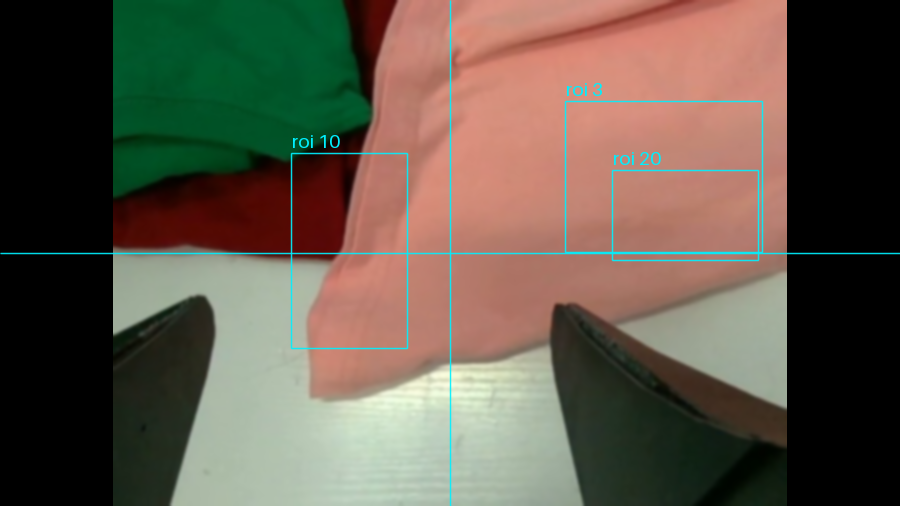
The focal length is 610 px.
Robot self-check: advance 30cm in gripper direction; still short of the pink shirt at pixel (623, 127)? No.
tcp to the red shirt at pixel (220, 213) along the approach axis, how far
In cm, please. Roughly 14.0cm.
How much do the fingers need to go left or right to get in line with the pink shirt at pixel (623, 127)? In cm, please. 12.0cm to the right.
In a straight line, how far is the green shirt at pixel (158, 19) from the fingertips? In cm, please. Roughly 26.8cm.
